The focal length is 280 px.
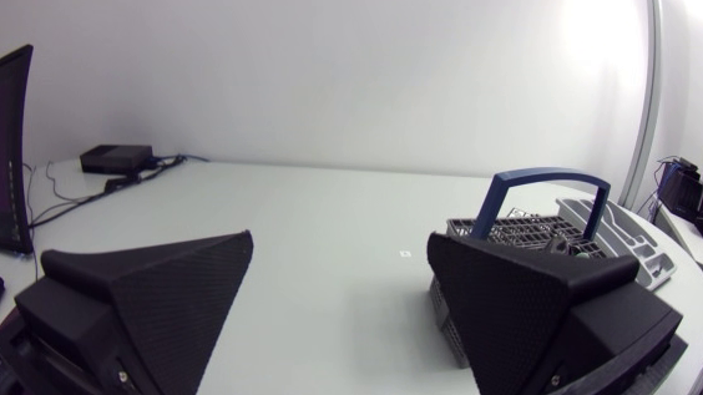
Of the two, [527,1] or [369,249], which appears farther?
[527,1]

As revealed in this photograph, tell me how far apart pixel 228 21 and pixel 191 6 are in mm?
134

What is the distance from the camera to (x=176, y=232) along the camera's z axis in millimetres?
439

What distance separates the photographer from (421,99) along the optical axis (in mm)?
727

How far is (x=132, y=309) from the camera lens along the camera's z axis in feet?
0.138

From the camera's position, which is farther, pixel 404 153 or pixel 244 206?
pixel 404 153

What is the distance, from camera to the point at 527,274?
54mm

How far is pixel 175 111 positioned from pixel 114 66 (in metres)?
0.298

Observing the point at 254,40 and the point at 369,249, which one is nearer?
the point at 369,249

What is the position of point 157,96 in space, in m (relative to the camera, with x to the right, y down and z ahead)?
(-0.576, -0.287, 0.656)

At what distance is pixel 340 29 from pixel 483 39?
408mm

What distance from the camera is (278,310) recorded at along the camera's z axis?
1.086ft

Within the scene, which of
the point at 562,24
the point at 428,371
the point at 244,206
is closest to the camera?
the point at 428,371

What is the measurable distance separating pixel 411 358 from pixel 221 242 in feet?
0.942

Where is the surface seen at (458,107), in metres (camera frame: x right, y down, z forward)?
(0.310, -0.252, 0.744)

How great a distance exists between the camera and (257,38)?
61.7 centimetres

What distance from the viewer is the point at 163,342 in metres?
0.050

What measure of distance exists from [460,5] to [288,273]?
30.48 inches

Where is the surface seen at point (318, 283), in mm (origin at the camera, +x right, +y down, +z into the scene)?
(-46, 123, 387)

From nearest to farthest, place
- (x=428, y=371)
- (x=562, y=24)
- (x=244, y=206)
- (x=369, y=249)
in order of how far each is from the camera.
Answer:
(x=428, y=371) → (x=369, y=249) → (x=244, y=206) → (x=562, y=24)

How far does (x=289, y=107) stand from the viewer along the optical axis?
2.344ft

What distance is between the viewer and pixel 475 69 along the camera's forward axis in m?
0.693

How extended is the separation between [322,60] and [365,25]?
0.148 m
